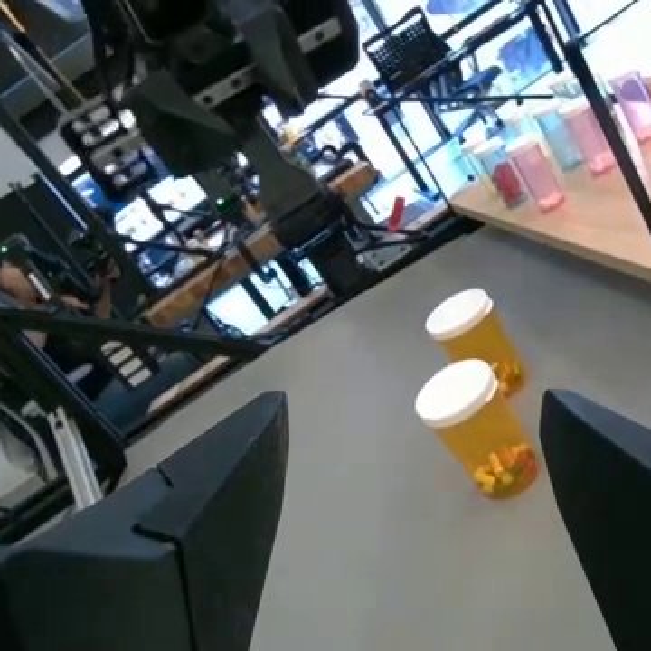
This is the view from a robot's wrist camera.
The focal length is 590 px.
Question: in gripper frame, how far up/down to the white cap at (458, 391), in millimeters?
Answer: down by 89 mm

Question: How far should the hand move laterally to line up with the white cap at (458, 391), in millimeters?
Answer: right by 35 mm

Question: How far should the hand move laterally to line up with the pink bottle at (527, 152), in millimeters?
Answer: right by 122 mm

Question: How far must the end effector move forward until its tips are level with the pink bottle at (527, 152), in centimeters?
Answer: 42.7 cm

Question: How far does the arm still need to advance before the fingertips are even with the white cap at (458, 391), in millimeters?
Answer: 184 mm

